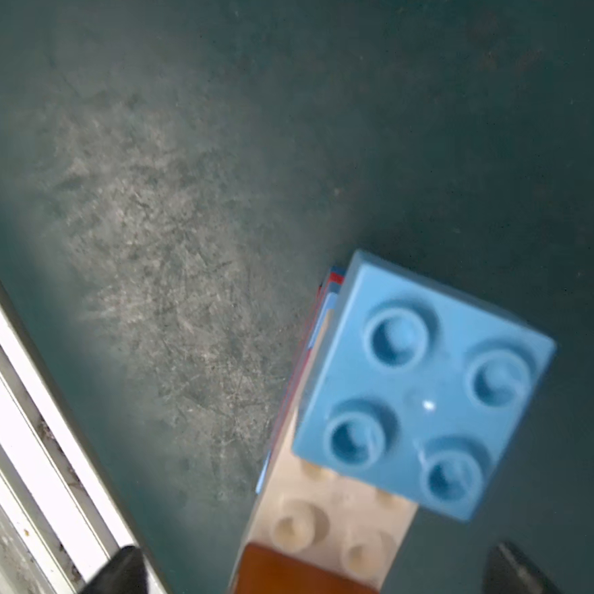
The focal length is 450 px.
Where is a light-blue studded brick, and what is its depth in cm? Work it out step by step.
Position in the image: (431, 365)
Endpoints: (376, 486), (458, 292)
Size in pixels = √((458 − 376)² + (486 − 292)²) = 211 px
True size ≈ 3.4 cm
Depth = focal length × true size ÷ size in pixels = 450 × 3.4 ÷ 211 = 7.3 cm
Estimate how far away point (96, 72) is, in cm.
21.5
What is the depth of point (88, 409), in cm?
24.8
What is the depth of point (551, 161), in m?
0.21
